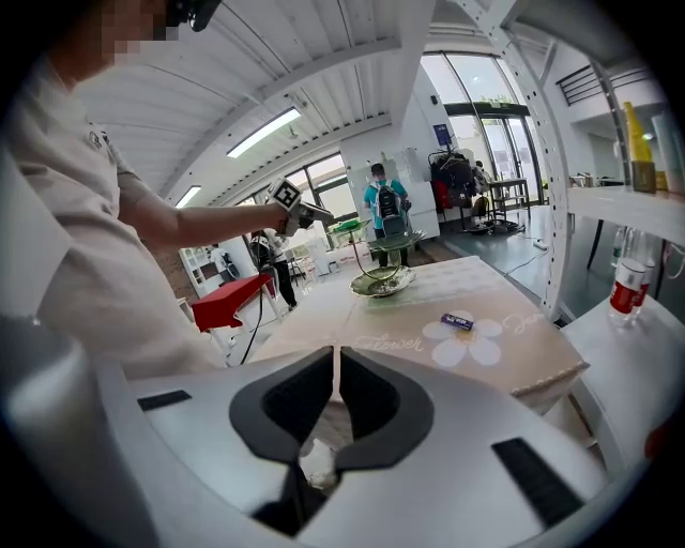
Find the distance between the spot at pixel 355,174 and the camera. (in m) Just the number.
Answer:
2.866
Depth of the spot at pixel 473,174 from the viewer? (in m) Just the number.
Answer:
2.359
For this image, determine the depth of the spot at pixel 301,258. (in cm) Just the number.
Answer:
376.8
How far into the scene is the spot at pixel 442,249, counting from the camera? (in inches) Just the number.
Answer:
87.9
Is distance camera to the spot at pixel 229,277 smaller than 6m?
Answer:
Yes
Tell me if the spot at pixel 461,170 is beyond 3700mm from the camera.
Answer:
No
